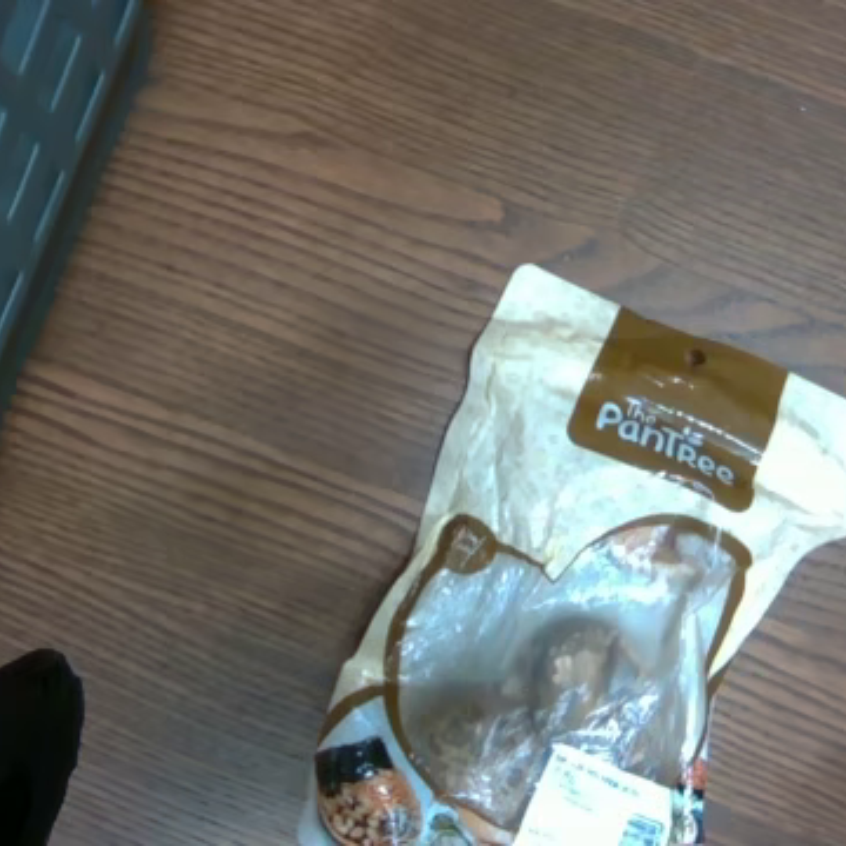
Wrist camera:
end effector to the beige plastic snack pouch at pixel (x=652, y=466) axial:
6.5 inches
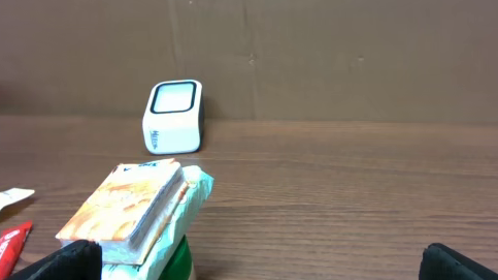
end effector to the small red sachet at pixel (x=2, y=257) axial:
7.3 inches
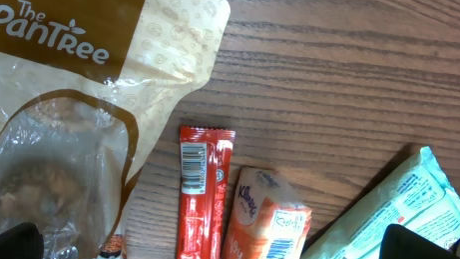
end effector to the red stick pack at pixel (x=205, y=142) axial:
4.0 inches
